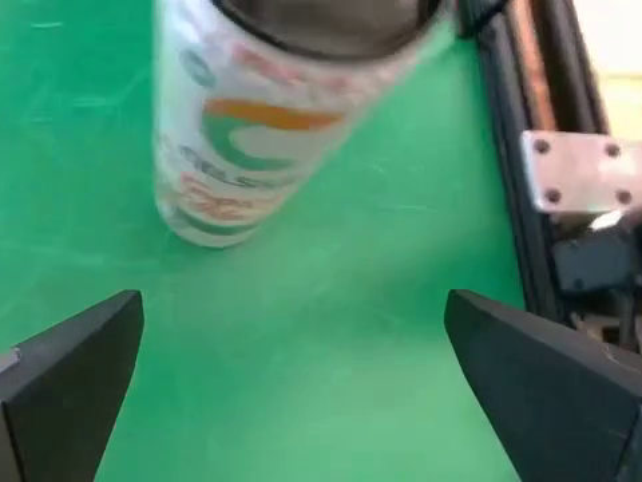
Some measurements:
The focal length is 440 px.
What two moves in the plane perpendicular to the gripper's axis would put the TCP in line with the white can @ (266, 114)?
Left: 10 mm, then up: 48 mm
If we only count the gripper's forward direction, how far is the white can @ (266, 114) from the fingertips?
About 7 mm
